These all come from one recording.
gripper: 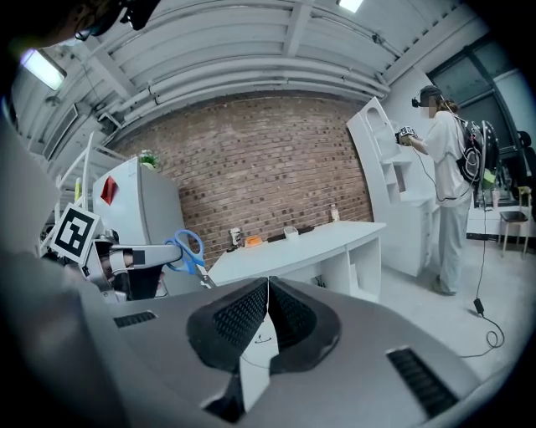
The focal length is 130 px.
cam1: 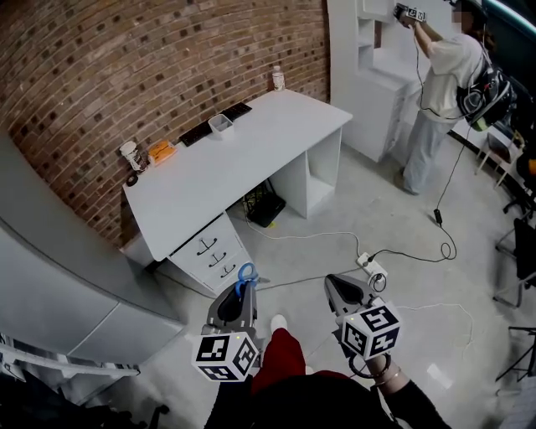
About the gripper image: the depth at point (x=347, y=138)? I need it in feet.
4.4 ft

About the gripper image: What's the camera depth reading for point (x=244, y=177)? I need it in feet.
3.9 ft

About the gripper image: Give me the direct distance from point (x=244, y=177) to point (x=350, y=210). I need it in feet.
4.0 ft

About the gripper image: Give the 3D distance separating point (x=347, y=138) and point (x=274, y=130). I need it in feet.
3.2 ft

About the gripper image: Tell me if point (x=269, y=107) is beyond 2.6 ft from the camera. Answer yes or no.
yes

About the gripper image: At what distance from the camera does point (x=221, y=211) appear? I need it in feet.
3.8 ft

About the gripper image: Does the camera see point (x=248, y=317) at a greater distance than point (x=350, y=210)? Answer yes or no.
no

